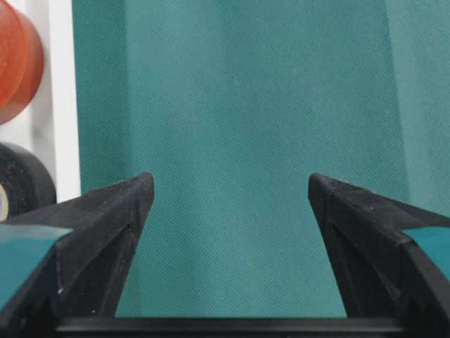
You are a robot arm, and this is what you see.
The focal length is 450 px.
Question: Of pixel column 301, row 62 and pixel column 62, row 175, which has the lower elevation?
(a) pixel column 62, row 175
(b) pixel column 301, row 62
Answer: (b)

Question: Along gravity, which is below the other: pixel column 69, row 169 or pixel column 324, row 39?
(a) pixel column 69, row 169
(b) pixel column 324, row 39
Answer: (b)

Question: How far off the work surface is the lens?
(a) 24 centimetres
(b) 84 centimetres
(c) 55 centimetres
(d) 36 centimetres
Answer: (a)

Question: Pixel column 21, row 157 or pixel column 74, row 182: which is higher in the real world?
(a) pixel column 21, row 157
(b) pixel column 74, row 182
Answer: (b)

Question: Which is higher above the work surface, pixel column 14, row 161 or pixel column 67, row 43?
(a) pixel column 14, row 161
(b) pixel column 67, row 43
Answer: (b)

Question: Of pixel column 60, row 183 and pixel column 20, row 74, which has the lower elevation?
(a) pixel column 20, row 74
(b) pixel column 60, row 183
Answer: (a)

